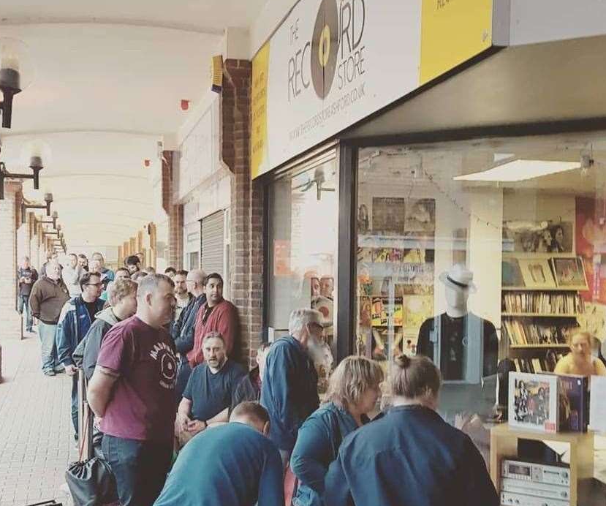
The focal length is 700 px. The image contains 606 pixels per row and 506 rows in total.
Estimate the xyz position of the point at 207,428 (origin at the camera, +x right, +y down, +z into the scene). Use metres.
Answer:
(-0.37, 0.68, 2.70)

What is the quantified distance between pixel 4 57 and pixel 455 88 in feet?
10.9

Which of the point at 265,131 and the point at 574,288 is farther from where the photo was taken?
the point at 265,131

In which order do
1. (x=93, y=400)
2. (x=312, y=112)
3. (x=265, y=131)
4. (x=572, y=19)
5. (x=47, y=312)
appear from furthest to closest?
(x=47, y=312), (x=265, y=131), (x=312, y=112), (x=93, y=400), (x=572, y=19)

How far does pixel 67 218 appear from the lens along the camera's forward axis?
2780 cm

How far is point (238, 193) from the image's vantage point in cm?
646

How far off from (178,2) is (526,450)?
14.0ft

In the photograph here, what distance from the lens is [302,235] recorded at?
18.7ft

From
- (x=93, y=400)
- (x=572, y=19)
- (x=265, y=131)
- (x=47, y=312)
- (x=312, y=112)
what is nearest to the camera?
(x=572, y=19)

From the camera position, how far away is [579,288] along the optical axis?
444 cm

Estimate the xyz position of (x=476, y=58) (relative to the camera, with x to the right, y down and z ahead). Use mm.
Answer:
(610, -686, 2440)

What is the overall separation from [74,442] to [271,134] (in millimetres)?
3726

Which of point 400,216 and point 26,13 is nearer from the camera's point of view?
point 400,216

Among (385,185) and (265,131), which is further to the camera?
(265,131)

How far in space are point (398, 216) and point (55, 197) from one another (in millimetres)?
16325

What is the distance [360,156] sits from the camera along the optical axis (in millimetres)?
4464

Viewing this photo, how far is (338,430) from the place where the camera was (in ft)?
9.79

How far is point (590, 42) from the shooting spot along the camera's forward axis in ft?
7.79

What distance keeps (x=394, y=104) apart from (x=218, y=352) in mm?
2287

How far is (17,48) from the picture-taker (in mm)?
4853

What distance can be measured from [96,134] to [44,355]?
3341mm

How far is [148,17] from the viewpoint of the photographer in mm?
6011

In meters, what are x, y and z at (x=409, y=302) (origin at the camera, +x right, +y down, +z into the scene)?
(0.73, 0.34, 4.73)
